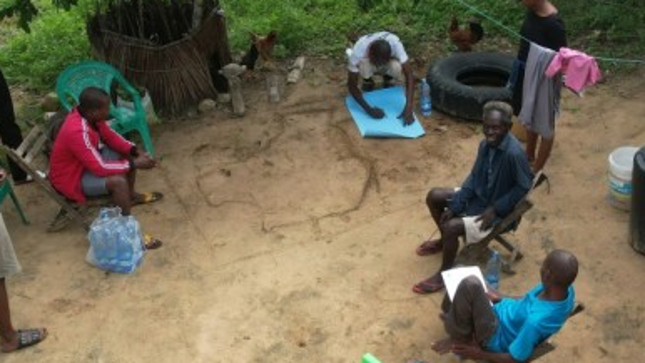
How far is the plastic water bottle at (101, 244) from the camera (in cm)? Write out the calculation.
Endpoints: (101, 217), (99, 268)
True size ≈ 37.9 cm
Size in the image = √((101 - 99)² + (268 - 217)²) = 51 px
Focal length ≈ 840 px
Depth = focal length · true size / size in the image = 840 · 37.9 / 51 = 624.2 cm
